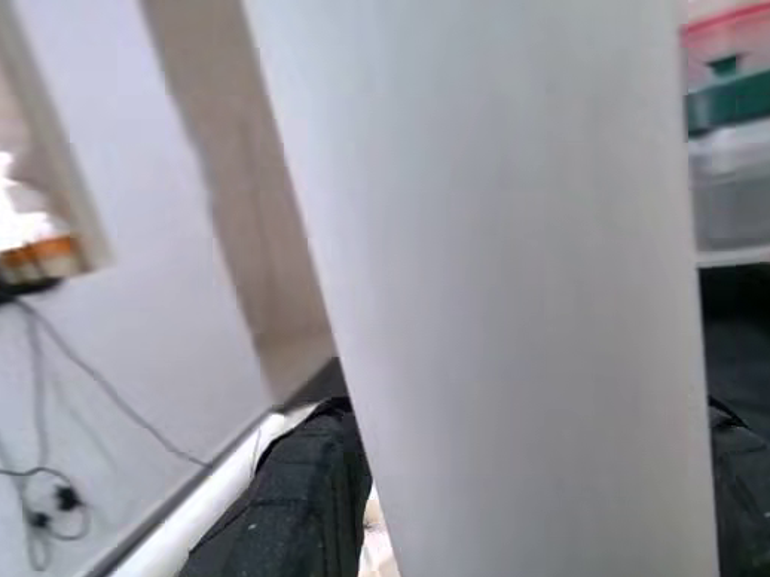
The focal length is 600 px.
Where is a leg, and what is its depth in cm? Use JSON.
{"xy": [495, 299], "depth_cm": 5.5}
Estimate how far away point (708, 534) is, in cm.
6.4
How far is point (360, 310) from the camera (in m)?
0.061
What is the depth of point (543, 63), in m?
0.052
